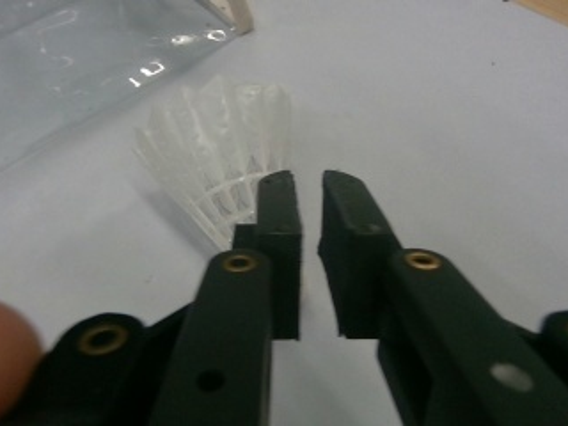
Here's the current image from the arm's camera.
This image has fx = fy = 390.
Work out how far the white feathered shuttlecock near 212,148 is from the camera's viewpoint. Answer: Roughly 17 centimetres from the viewpoint.
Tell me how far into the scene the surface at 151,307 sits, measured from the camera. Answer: It's about 15 centimetres away.
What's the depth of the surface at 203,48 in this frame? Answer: Close to 22 centimetres.
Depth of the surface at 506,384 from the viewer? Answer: The surface at 506,384 sits about 5 centimetres away.
